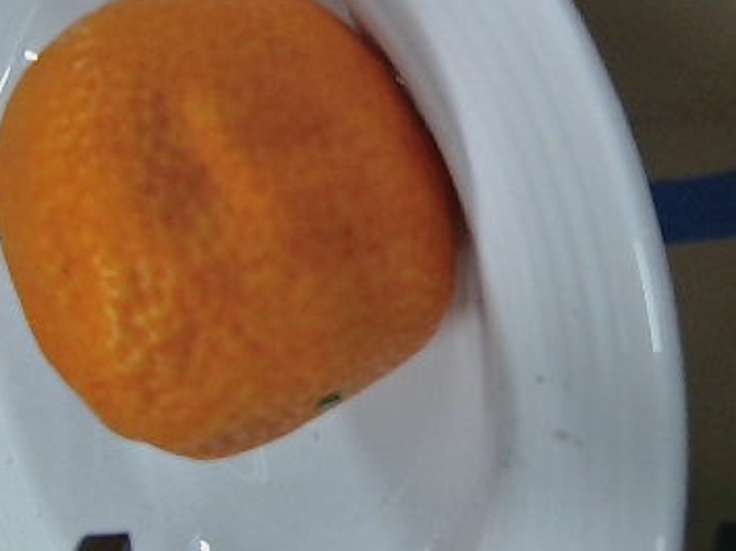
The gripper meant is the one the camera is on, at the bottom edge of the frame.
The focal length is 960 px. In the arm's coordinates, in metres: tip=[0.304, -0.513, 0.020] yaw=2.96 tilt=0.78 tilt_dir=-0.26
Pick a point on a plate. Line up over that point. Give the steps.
Plate: at (469, 533)
Where the gripper would land: (441, 538)
Gap right in the image ~ 0.010 m
Gap up in the image ~ 0.006 m
Image right, in the arm's axes = (cos(yaw), sin(yaw)) = (cos(2.96), sin(2.96)) = (-0.984, 0.181)
Image up, in the arm's axes = (-sin(yaw), cos(yaw)) = (-0.181, -0.984)
Move = gap right * image right + gap up * image up = 0.010 * (-0.984, 0.181) + 0.006 * (-0.181, -0.984) = (-0.011, -0.004) m
Target = tip + move = (0.304, -0.513) + (-0.011, -0.004) = (0.293, -0.517) m
Distance to move = sqrt((-0.011)**2 + (-0.004)**2) = 0.012 m
Lined up already (within 0.02 m)? 0.012 < 0.02, so yes
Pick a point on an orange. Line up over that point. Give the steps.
Orange: at (224, 204)
Where the gripper would land: (441, 538)
Gap right in the image ~ 0.001 m
Gap up in the image ~ 0.060 m
Image right, in the arm's axes = (cos(yaw), sin(yaw)) = (cos(2.96), sin(2.96)) = (-0.984, 0.181)
Image up, in the arm's axes = (-sin(yaw), cos(yaw)) = (-0.181, -0.984)
Move = gap right * image right + gap up * image up = 0.001 * (-0.984, 0.181) + 0.060 * (-0.181, -0.984) = (-0.012, -0.059) m
Target = tip + move = (0.304, -0.513) + (-0.012, -0.059) = (0.292, -0.572) m
Distance to move = sqrt((-0.012)**2 + (-0.059)**2) = 0.060 m
Lined up already (within 0.02 m)? 0.060 >= 0.02, so no
